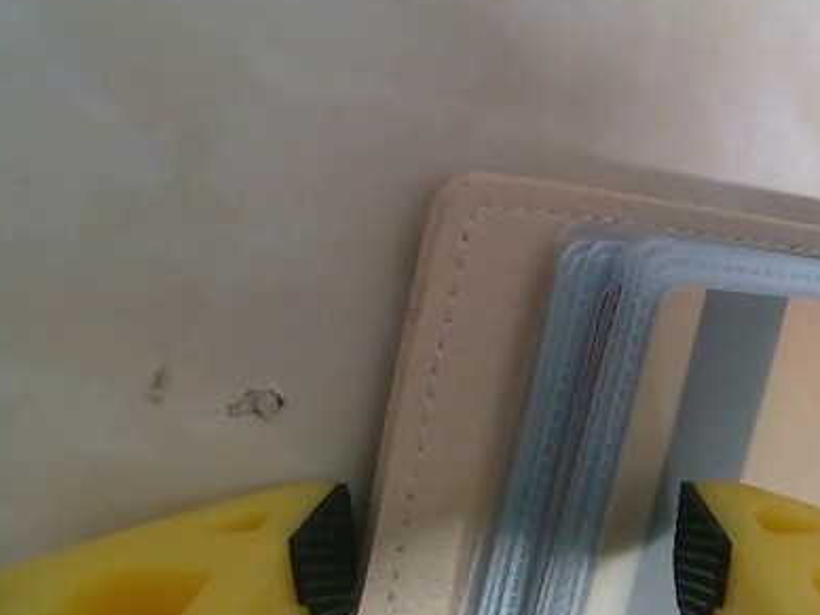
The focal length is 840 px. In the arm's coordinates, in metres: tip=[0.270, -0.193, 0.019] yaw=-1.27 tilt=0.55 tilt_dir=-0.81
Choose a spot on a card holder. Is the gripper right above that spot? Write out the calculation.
Card holder: pixel (478, 334)
Going straight down, the gripper lands at: (513, 517)
Offset right in the image ≈ -0.002 m
Offset up in the image ≈ 0.021 m
Image right, in the arm's axes = (cos(yaw), sin(yaw)) = (cos(-1.27), sin(-1.27)) = (0.296, -0.955)
Image up, in the arm's axes = (-sin(yaw), cos(yaw)) = (0.955, 0.296)
Move = offset right × image right + offset up × image up = -0.002 × (0.296, -0.955) + 0.021 × (0.955, 0.296) = (0.019, 0.008) m
New position = tip + move = (0.270, -0.193) + (0.019, 0.008) = (0.289, -0.185) m
Distance to move = √(0.019² + 0.008²) = 0.021 m
Lined up (within 0.02 m)? 0.021 ≥ 0.02, so no
